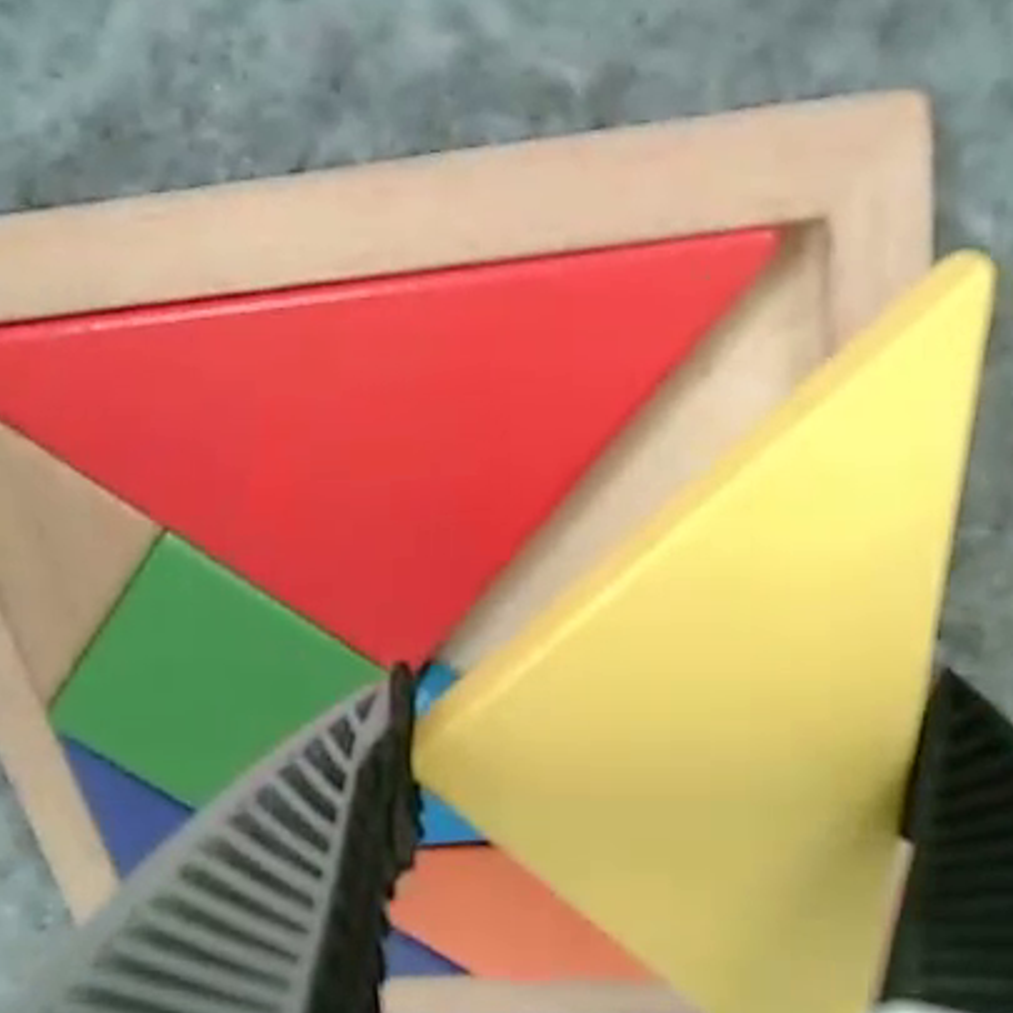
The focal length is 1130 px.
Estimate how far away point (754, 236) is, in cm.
11.2
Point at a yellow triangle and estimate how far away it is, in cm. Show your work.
Location: (686, 746)
Edges: (534, 621), (926, 687)
Size in the image = √((926 − 534)² + (687 − 621)²) = 398 px
Actual size ≈ 3.7 cm
Distance from the camera = focal length × actual size ÷ size in the image = 1130 × 3.7 ÷ 398 = 10.5 cm
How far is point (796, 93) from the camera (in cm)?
11.4
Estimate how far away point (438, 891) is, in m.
0.16
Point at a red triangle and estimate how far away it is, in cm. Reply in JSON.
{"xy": [358, 441], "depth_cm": 12.6}
